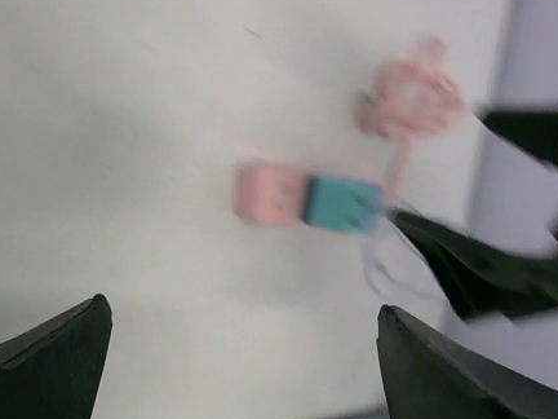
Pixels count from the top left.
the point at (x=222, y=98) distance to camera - 38.3cm
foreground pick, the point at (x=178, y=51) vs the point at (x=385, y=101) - the point at (x=178, y=51)
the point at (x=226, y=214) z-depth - 39.8cm
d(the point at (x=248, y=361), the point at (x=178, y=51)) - 26.1cm
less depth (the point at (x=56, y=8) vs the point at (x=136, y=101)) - the point at (x=56, y=8)
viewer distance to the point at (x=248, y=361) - 43.9cm
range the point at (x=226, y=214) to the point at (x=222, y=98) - 8.7cm
